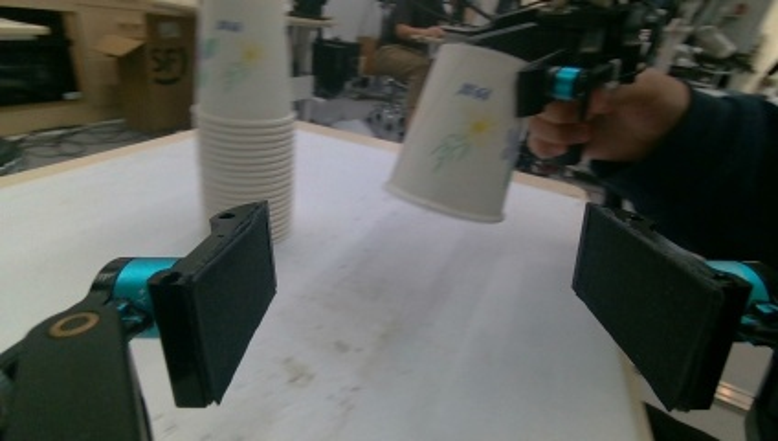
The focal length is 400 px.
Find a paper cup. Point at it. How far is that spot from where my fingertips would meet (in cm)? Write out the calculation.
Where the fingertips would meet: at (423, 246), depth ~ 11.4 cm
Paper cup: at (455, 164), depth ~ 20.4 cm
Forward = object depth - fingertip depth = 20.4 - 11.4 = 9.0 cm
Right of the fingertips ~ 2.4 cm
Down from the fingertips ~ -3.6 cm
Total distance = sqrt(forward**2 + right**2 + down**2) = sqrt(9.0**2 + 2.4**2 + (-3.6)**2) = 10.0 cm
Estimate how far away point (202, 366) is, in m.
0.067
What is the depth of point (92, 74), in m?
2.288
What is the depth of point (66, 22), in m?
2.128
